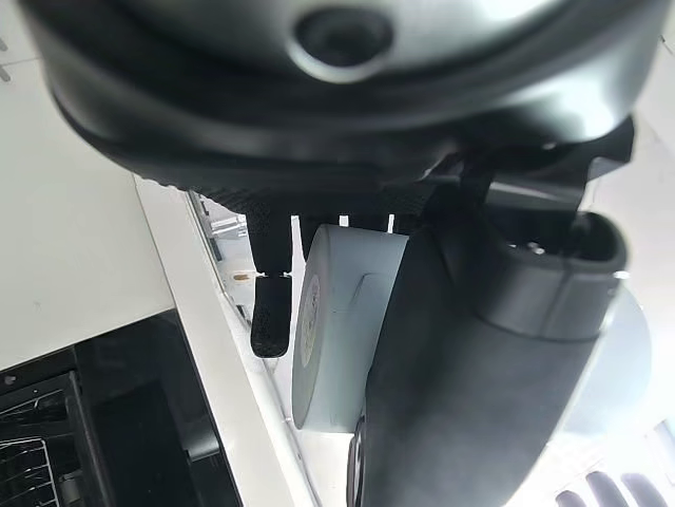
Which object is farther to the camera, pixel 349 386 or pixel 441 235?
pixel 349 386

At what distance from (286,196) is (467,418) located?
0.068 metres

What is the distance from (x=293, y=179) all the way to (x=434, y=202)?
29 mm

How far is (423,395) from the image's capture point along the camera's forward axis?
2.53 inches

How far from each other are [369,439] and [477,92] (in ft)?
0.253

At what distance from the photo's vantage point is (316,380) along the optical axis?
3.70 inches

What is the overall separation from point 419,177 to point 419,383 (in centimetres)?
4.1

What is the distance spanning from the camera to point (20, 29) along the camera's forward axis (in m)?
0.398

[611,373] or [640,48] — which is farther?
[611,373]

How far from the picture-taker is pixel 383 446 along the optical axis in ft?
0.244

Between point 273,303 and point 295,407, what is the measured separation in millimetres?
48

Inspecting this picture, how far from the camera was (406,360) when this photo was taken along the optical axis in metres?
0.068

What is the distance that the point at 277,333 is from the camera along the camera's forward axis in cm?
14.6

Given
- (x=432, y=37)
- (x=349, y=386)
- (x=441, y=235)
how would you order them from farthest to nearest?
(x=349, y=386)
(x=441, y=235)
(x=432, y=37)

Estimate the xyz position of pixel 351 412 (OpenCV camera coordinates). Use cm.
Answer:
(0.0, 4.3, 9.5)

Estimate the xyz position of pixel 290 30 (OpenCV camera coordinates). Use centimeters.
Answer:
(-0.8, -3.0, 3.9)

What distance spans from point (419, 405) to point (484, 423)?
13 mm

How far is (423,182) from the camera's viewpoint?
0.065 m

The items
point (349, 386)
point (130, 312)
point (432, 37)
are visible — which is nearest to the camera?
point (432, 37)

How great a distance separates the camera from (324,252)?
0.343 ft

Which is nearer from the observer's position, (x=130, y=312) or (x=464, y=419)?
(x=464, y=419)

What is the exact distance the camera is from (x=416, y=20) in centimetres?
3.9

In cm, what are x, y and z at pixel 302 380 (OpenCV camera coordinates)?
(-1.8, 3.9, 11.1)
